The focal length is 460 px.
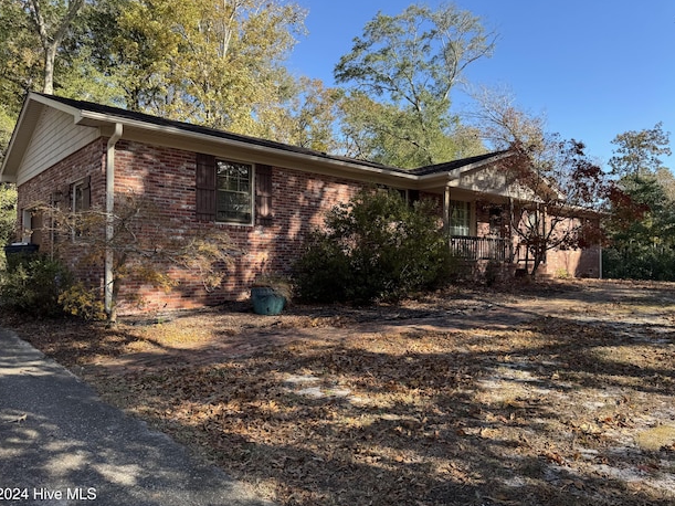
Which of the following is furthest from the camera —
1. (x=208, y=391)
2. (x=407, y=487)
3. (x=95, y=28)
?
(x=95, y=28)

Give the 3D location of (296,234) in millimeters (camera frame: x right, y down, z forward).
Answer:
(-957, -426, 10843)

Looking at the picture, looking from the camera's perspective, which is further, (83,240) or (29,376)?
(83,240)

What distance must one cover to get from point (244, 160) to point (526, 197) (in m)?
8.31

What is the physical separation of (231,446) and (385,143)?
28.2 meters

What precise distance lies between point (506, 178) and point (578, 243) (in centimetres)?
269

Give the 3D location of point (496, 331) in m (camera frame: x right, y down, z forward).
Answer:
(2.30, 1.14, 6.71)

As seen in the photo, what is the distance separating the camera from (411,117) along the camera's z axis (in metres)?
29.7

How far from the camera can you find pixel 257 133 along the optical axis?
22620 mm

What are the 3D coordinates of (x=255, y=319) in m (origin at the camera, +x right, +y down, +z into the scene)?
(-1.42, 1.16, 8.02)

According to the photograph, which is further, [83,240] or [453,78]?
[453,78]

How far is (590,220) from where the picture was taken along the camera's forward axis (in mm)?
13212

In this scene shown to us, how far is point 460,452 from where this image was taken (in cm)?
299

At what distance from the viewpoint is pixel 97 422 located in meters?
3.54

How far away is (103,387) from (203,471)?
2188mm

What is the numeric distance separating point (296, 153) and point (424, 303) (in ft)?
14.1

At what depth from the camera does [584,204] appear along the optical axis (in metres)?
12.8

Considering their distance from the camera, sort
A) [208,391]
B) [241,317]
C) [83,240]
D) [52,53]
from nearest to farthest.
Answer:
[208,391] < [83,240] < [241,317] < [52,53]

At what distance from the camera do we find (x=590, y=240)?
41.4 feet

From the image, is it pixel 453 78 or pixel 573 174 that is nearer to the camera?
pixel 573 174

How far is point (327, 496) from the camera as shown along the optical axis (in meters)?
2.50

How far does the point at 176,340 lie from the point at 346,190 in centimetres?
664

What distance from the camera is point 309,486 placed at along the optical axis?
261 centimetres
